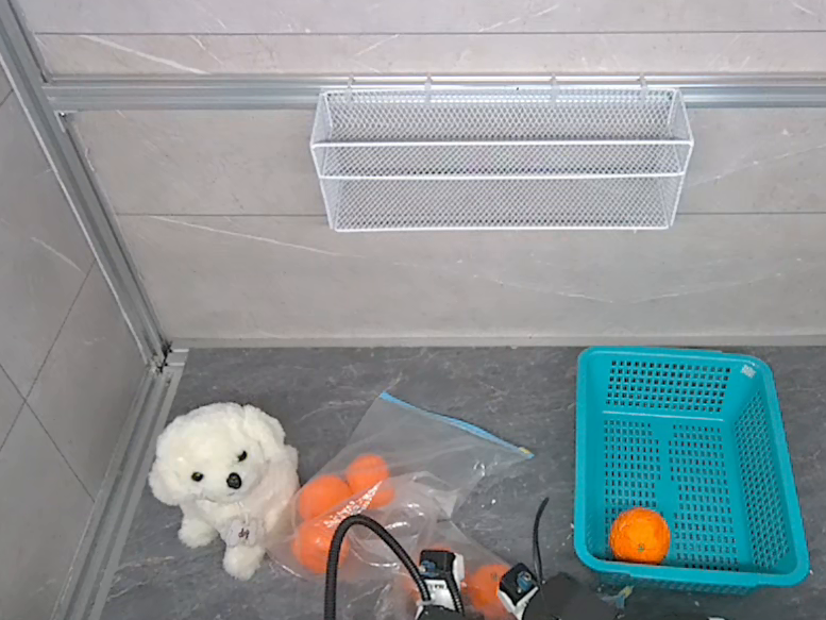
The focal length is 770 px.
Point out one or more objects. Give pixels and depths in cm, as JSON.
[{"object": "white plush dog toy", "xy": [232, 470], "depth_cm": 86.2}, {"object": "orange six", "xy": [363, 471], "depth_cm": 100.5}]
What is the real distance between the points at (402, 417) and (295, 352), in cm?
23.7
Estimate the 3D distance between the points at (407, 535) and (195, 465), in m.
0.247
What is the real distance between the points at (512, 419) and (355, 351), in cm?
28.5
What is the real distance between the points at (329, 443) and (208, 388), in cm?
23.2
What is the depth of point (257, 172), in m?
1.032
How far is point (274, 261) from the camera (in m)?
1.147
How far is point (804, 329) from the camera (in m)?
1.254
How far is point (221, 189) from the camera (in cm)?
105.1
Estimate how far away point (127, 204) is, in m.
1.081
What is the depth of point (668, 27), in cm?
88.8
